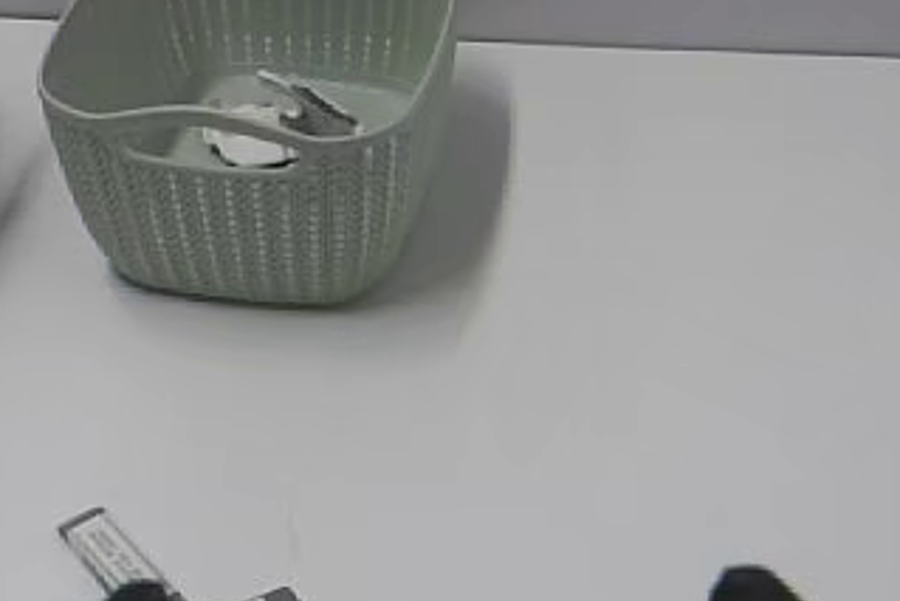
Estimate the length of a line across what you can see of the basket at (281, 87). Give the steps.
Real size ≈ 15.5 cm
Edge pixels: (48, 50), (441, 113)
Size in the image = √((441 - 48)² + (113 - 50)²) = 398 px
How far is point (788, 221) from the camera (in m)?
0.62
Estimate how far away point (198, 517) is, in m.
0.48
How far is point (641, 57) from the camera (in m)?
0.72
